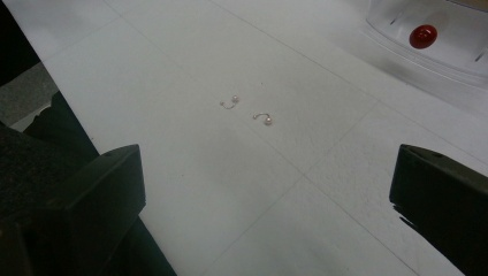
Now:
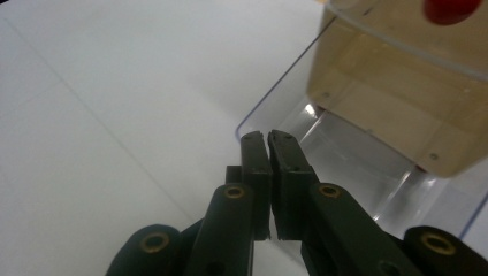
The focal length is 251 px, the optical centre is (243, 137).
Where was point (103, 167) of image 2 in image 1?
[230, 33]
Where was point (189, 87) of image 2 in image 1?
out of view
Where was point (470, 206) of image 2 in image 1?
out of view
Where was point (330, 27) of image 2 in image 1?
out of view
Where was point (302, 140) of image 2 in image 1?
[404, 11]
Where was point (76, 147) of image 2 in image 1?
[204, 23]
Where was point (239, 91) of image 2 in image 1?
out of view
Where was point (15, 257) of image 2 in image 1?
[175, 86]
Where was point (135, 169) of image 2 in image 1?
[258, 34]
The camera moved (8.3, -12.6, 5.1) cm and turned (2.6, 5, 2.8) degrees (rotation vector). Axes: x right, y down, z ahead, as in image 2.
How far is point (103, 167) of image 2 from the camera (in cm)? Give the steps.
In image 1: (230, 33)
Lens distortion: small
Corrected for the turn = (230, 33) rotated by (-2.6, -5, -2.8) degrees = (204, 47)
Parallax in y = 47 − 167 = -120 px
Pixels from centre = 47 − 137 = -90 px
Depth = (focal length × move down − pixels from centre × move ahead) ÷ parallax = (251 × (-12.6) − (-90) × 5.1) ÷ (-120) = (-3162.6 − (-459)) ÷ (-120) = -2703.6 ÷ (-120) = 22.5 cm
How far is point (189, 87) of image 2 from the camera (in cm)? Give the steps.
In image 1: out of view, so can't triangulate
Depth ≈ 26.5 cm
